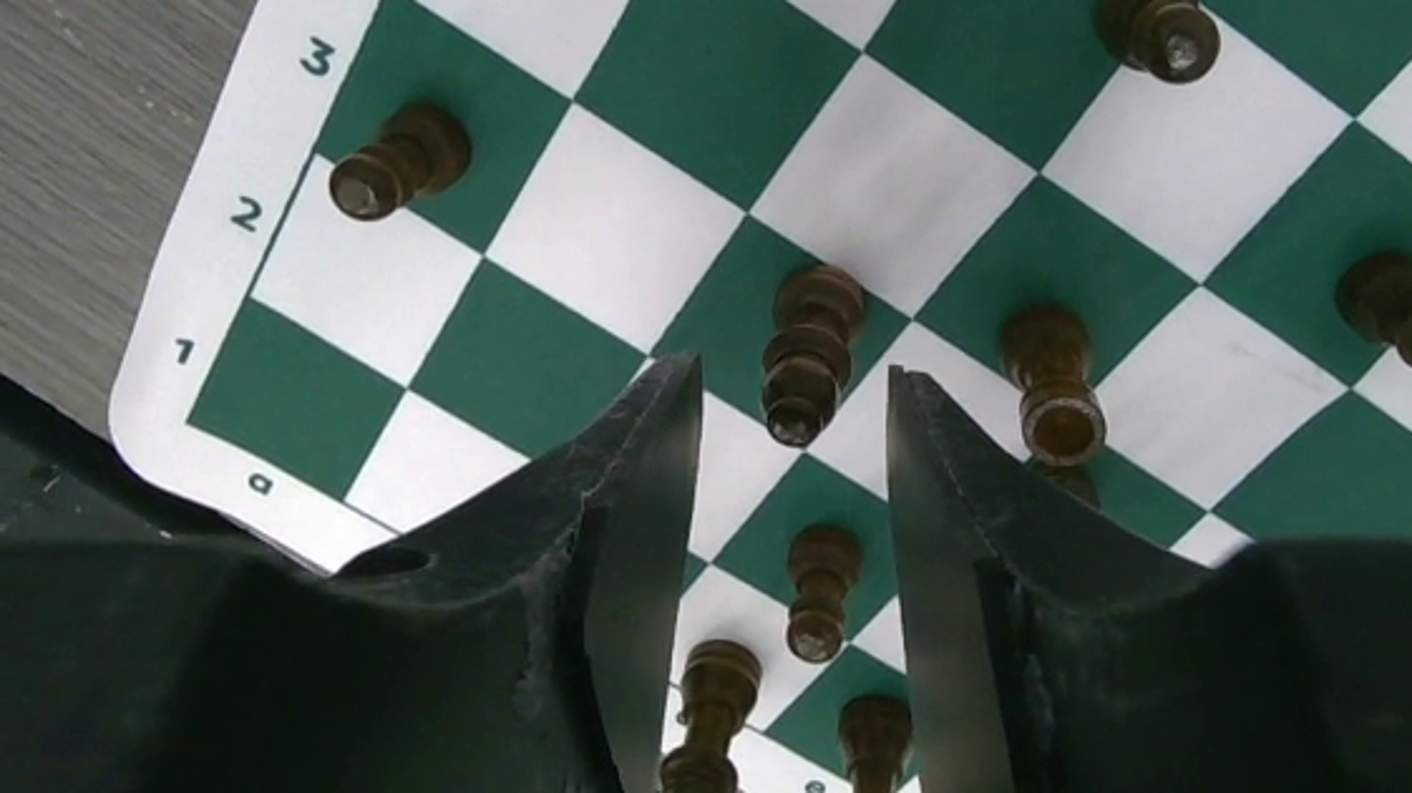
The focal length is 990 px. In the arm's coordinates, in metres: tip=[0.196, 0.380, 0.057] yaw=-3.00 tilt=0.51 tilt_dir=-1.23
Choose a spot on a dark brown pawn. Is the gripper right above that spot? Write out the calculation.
Dark brown pawn: pixel (1388, 295)
Where the gripper would land: (801, 340)
Error right in the picture ≈ 0.098 m
Error up in the picture ≈ 0.007 m
Picture right, in the arm's axes = (cos(yaw), sin(yaw)) = (cos(-3.00), sin(-3.00)) = (-0.990, -0.141)
Picture up, in the arm's axes = (-sin(yaw), cos(yaw)) = (0.141, -0.990)
Move = error right · picture right + error up · picture up = 0.098 · (-0.990, -0.141) + 0.007 · (0.141, -0.990) = (-0.096, -0.021) m
Goal = tip + move = (0.196, 0.380) + (-0.096, -0.021) = (0.100, 0.359) m
Length of the move = √((-0.096)² + (-0.021)²) = 0.098 m
Lined up (within 0.02 m)? 0.098 ≥ 0.02, so no
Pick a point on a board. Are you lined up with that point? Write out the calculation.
Board: pixel (743, 39)
Where the gripper would land: (801, 340)
Error right in the picture ≈ -0.013 m
Error up in the picture ≈ 0.046 m
Picture right, in the arm's axes = (cos(yaw), sin(yaw)) = (cos(-3.00), sin(-3.00)) = (-0.990, -0.141)
Picture up, in the arm's axes = (-sin(yaw), cos(yaw)) = (0.141, -0.990)
Move = error right · picture right + error up · picture up = -0.013 · (-0.990, -0.141) + 0.046 · (0.141, -0.990) = (0.019, -0.044) m
Goal = tip + move = (0.196, 0.380) + (0.019, -0.044) = (0.215, 0.336) m
Length of the move = √(0.019² + (-0.044)²) = 0.048 m
Lined up (within 0.02 m)? 0.048 ≥ 0.02, so no
